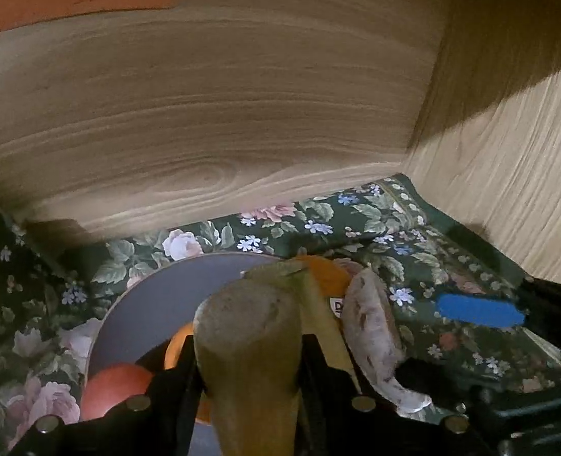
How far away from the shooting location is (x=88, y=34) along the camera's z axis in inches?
5.81

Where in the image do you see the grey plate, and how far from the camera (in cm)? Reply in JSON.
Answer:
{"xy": [150, 303], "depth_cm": 19.8}

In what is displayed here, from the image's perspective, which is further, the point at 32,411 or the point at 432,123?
the point at 432,123

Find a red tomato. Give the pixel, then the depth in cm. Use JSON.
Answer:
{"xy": [114, 390], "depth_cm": 11.1}

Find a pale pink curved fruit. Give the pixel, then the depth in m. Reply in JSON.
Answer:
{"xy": [373, 339], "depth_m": 0.146}

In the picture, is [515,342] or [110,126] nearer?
[110,126]

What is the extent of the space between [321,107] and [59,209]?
0.828ft

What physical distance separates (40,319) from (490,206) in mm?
462

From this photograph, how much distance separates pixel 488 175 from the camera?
0.306 m

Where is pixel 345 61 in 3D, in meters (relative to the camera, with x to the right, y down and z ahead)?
(0.066, -0.162, 0.270)

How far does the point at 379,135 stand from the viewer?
36.0 centimetres

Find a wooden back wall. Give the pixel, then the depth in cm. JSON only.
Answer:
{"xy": [201, 113], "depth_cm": 23.4}

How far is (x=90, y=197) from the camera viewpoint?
0.717 feet

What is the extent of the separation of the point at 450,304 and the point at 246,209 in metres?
0.211

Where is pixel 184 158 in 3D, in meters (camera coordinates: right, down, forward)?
(-0.078, -0.059, 0.250)

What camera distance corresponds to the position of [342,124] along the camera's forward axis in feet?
1.050

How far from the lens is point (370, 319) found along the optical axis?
150mm

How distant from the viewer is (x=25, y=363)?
14.5cm

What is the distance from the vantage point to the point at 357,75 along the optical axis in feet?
0.944

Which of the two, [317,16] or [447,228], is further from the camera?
[447,228]

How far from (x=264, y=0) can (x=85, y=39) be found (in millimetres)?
132
